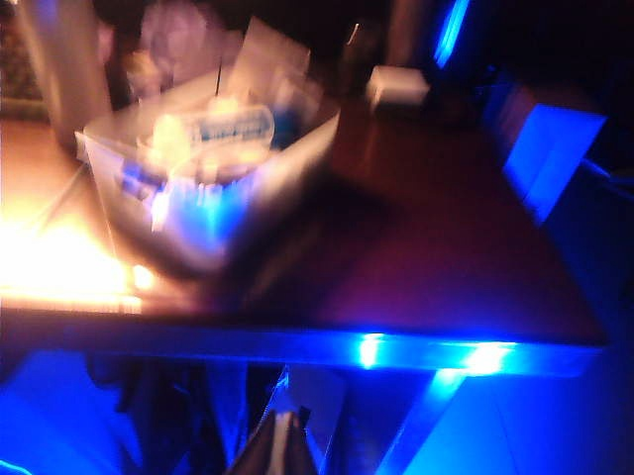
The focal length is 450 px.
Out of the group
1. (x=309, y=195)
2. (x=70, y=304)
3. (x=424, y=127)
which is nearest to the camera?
(x=70, y=304)

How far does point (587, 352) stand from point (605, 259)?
5.328 feet

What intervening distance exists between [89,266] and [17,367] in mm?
950

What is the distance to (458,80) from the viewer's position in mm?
790

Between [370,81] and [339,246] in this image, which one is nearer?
[339,246]

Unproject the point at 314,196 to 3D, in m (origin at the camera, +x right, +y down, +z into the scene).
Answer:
(-0.012, -0.047, 0.501)

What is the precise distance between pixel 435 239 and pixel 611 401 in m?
1.208

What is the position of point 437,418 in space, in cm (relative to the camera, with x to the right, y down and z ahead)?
(14.7, 23.6, 59.3)

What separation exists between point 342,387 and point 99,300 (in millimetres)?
726

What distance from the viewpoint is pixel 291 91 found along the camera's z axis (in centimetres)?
47.1

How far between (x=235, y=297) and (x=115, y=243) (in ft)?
0.413

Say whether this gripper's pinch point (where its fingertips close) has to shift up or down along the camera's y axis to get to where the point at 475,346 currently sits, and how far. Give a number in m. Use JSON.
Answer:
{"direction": "down", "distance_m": 0.056}

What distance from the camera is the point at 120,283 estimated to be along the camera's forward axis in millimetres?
382

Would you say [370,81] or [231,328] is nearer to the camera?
[231,328]

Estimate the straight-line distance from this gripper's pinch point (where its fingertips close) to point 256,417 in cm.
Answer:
81.6

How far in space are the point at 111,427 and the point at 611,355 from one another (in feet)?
4.806

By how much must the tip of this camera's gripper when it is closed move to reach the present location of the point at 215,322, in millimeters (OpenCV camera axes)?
(-82, 31, 277)

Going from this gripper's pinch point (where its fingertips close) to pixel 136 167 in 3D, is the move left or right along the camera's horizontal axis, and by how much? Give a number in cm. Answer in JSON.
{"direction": "left", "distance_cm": 13.6}

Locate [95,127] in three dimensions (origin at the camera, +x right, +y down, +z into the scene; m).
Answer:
(-0.201, -0.098, 0.396)

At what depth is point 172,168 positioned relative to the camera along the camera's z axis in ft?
1.240

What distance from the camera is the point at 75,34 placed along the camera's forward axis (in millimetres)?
431

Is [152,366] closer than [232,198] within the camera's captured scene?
No

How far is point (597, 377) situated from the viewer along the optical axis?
1373 millimetres

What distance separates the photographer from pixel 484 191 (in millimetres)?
550

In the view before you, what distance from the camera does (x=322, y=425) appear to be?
0.929 m

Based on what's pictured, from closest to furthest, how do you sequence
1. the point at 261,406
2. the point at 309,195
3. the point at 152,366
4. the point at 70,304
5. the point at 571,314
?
the point at 70,304 → the point at 571,314 → the point at 309,195 → the point at 261,406 → the point at 152,366

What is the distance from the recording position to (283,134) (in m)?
0.467
